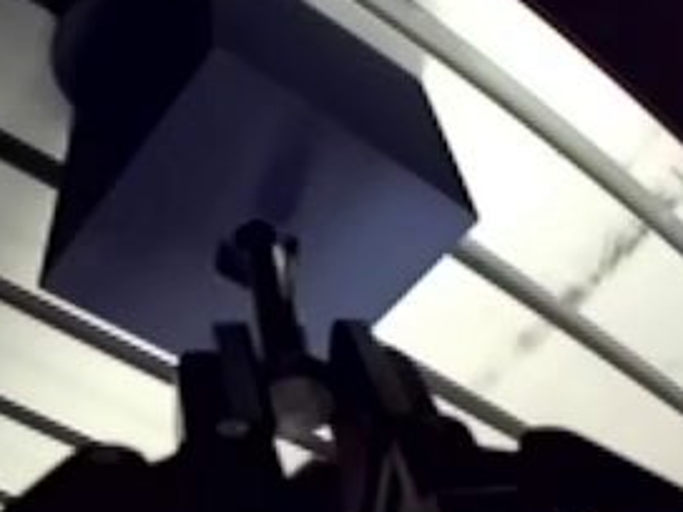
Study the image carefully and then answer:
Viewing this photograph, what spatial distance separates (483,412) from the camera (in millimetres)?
366

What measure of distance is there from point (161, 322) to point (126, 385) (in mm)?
118

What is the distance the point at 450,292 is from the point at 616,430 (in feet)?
0.36

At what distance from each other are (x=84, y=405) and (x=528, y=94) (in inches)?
7.48

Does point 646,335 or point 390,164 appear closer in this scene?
point 390,164

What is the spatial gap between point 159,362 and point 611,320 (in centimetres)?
16.4

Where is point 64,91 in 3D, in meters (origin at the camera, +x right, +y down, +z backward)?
(-0.074, -0.045, -0.252)

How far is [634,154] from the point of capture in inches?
11.82

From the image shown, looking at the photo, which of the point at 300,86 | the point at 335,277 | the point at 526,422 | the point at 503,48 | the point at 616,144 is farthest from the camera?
the point at 526,422

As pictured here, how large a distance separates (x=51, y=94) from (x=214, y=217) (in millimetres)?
84

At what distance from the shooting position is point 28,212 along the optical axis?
28.7 centimetres

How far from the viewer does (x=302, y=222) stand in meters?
0.21

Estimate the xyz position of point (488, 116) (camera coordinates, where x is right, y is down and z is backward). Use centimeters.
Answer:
(4.5, -4.1, -28.6)

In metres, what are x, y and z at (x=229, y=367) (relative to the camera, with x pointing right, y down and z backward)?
(-0.018, 0.019, -0.159)

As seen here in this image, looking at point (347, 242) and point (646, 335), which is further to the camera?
point (646, 335)

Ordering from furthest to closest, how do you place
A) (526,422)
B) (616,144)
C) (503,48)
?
(526,422)
(616,144)
(503,48)

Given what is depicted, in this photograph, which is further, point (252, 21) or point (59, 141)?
point (59, 141)

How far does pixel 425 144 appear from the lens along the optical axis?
232 mm

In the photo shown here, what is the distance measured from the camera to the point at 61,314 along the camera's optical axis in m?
0.32

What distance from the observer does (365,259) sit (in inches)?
8.80

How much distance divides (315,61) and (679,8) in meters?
1.07

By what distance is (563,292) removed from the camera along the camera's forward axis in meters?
0.33

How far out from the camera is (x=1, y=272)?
11.76 inches
